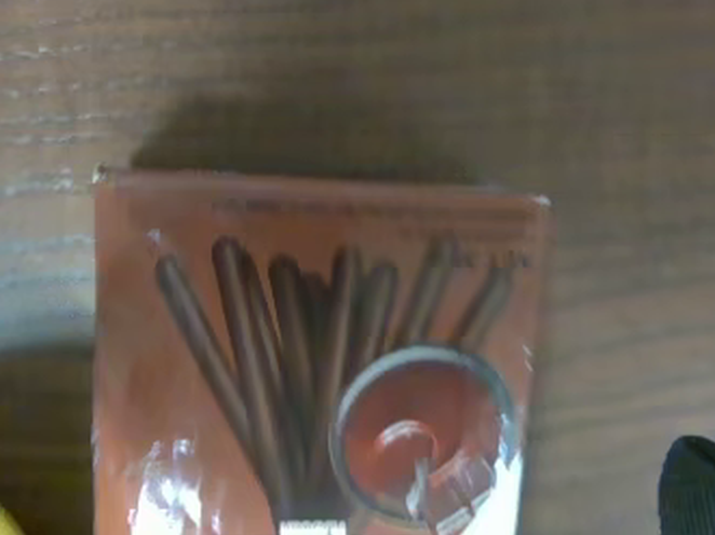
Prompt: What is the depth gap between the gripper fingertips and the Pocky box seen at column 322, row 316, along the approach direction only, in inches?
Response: about 1.2 inches

